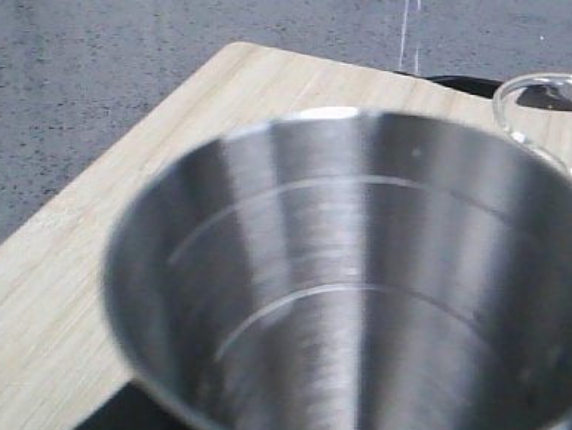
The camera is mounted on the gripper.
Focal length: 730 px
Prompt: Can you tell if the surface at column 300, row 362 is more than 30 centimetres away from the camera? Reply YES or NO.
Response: NO

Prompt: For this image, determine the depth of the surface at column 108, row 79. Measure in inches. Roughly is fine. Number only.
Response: 14

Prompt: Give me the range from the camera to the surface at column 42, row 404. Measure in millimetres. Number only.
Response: 194

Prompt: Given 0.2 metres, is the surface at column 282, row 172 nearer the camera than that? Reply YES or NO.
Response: YES

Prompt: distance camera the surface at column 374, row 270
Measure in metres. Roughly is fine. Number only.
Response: 0.12

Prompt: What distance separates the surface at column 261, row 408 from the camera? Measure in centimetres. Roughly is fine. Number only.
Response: 13

